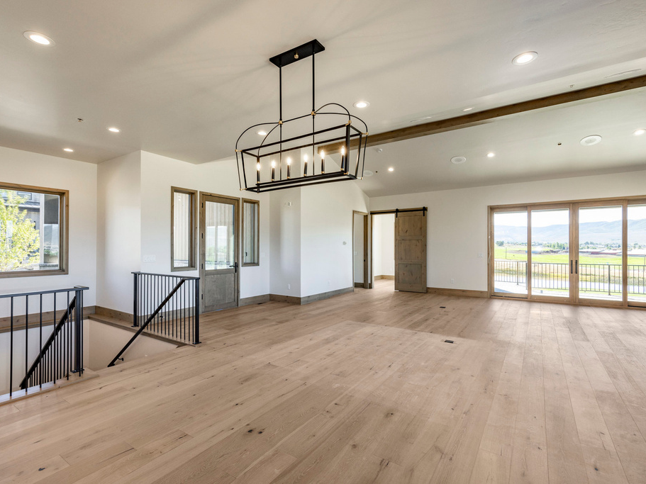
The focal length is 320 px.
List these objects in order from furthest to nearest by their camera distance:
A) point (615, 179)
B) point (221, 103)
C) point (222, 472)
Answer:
point (615, 179)
point (221, 103)
point (222, 472)

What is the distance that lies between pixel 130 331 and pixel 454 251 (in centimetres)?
774

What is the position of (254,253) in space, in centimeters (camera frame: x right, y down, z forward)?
(-164, 27, 759)

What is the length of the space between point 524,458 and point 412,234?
24.8 feet

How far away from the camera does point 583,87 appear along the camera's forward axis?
4119 millimetres

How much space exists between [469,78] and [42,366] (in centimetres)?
748

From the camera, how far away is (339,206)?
8.82 meters

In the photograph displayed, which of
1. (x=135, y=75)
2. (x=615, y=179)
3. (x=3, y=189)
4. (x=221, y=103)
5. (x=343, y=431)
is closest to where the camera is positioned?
(x=343, y=431)

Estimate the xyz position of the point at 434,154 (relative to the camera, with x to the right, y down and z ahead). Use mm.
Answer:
(2437, -1902, 6872)

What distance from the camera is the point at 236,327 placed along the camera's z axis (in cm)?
533

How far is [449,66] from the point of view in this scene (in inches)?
117

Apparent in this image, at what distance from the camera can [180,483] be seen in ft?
5.94

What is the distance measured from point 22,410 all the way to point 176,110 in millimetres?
3368

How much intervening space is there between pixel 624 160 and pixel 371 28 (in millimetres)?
6964

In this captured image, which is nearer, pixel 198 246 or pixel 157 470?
pixel 157 470

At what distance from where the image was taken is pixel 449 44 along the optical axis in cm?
262

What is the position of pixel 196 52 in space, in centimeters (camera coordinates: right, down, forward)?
(-109, -164, 276)

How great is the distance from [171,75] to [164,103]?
29.1 inches

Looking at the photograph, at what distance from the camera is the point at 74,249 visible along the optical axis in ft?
20.1

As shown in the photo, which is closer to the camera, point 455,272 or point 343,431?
point 343,431

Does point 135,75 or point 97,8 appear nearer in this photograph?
point 97,8

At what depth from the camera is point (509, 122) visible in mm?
5418

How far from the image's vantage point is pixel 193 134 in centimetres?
474
